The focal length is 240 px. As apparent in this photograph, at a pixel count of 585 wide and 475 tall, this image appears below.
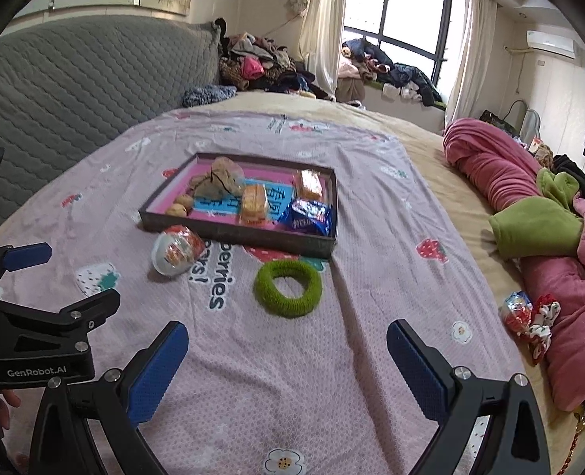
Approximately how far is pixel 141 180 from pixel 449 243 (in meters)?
0.63

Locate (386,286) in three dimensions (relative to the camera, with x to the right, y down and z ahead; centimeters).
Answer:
(12.1, 6.3, 29.2)

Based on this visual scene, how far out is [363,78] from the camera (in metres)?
2.20

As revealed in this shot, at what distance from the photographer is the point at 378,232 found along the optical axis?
382mm

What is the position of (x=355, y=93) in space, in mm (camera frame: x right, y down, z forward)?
(695, -1603, 2286)

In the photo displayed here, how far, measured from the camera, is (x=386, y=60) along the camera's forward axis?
2231 millimetres

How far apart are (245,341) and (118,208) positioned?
344 mm

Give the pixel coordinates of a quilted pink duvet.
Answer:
[567,292]

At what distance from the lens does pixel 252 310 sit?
0.803 ft

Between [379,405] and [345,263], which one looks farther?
[345,263]

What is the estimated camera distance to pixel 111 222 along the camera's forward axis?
0.33m

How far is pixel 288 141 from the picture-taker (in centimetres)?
62.4

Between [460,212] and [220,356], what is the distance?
61.0cm

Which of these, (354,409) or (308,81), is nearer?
(354,409)

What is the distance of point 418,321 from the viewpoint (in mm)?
252

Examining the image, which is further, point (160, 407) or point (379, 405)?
point (379, 405)

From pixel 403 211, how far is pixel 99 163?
29.45 inches

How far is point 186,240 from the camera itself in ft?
0.88
